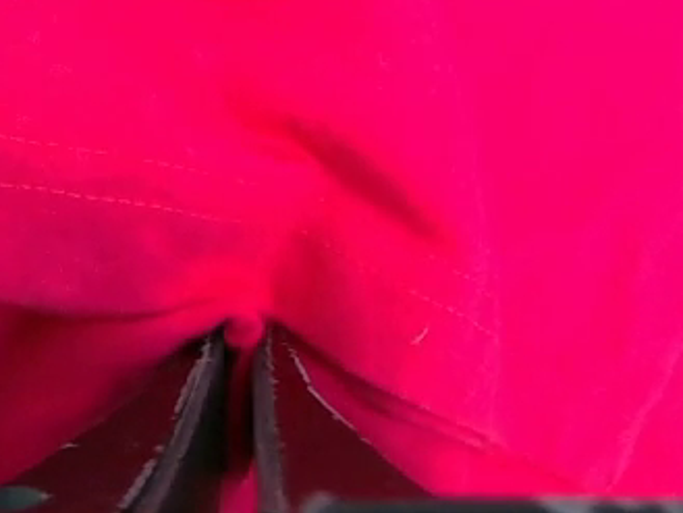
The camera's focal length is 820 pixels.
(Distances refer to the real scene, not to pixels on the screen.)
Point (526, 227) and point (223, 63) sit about 76 millimetres from each other.
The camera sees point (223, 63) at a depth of 139 millimetres.
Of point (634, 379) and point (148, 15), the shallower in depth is point (148, 15).
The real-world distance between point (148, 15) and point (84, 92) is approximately 18 millimetres.
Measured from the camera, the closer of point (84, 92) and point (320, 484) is point (320, 484).
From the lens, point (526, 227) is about 178 millimetres away.
